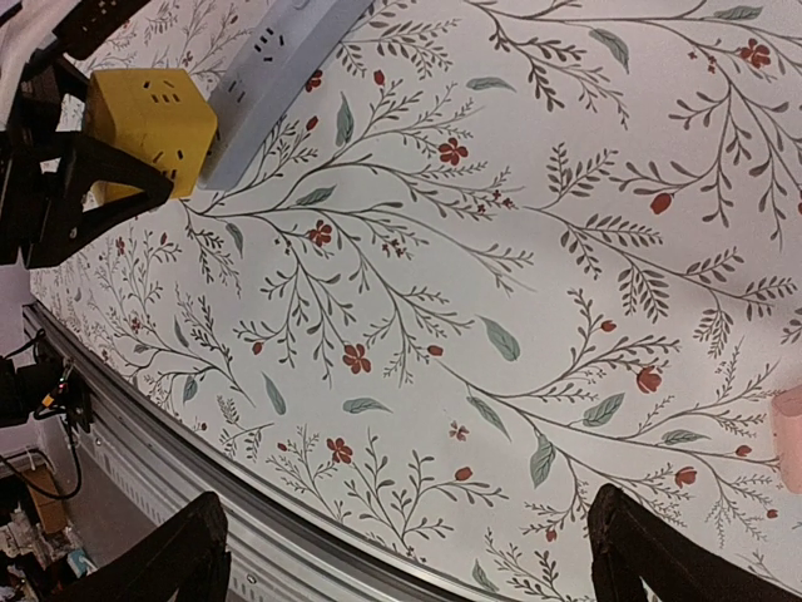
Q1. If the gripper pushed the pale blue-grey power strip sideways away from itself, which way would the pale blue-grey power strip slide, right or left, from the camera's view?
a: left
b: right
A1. a: left

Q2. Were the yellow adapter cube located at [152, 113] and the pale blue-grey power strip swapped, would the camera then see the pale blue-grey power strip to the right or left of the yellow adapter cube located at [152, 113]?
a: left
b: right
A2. a: left

